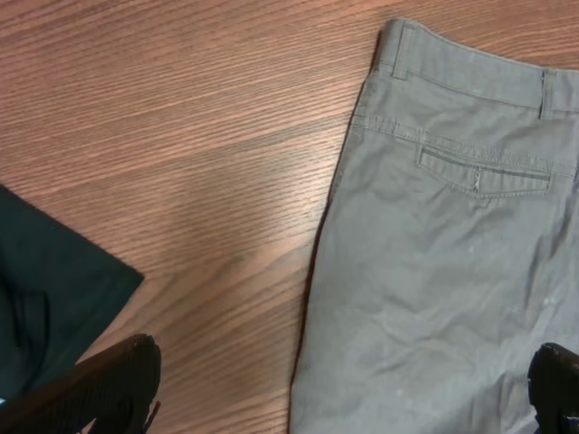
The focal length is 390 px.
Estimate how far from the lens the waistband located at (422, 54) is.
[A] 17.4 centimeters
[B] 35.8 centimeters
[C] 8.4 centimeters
[B] 35.8 centimeters
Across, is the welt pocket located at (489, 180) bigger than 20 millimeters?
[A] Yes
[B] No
[A] Yes
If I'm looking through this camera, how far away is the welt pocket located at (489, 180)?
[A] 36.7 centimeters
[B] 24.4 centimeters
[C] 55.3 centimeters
[A] 36.7 centimeters
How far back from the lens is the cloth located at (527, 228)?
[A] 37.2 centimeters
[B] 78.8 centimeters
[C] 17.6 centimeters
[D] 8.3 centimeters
[A] 37.2 centimeters
